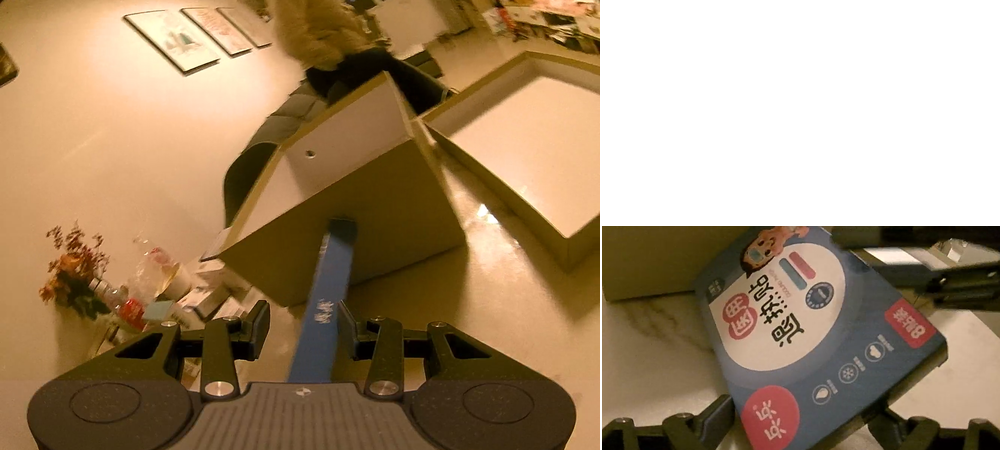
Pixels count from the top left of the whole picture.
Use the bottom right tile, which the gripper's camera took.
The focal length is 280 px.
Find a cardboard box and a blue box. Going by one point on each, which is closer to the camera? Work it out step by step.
Cardboard box: at (710, 226), depth ~ 19.8 cm
Blue box: at (819, 331), depth ~ 13.8 cm
Compare the depths: 13.8 < 19.8
Closer: blue box
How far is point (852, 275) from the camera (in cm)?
14.0
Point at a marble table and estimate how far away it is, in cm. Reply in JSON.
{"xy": [613, 346], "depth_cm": 18.0}
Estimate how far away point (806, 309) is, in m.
0.15
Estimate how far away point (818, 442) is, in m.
0.12
